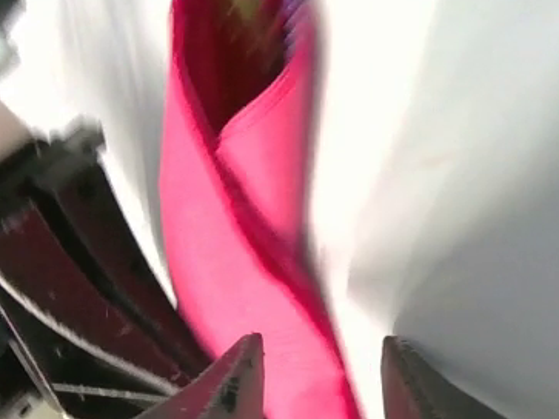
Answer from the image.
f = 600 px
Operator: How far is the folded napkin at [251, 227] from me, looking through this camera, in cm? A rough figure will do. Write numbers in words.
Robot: sixteen centimetres
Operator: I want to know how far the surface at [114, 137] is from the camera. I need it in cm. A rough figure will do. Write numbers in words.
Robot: twenty-nine centimetres
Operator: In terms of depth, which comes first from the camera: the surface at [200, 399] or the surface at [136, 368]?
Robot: the surface at [200, 399]
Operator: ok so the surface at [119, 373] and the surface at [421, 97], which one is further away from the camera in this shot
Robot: the surface at [119, 373]
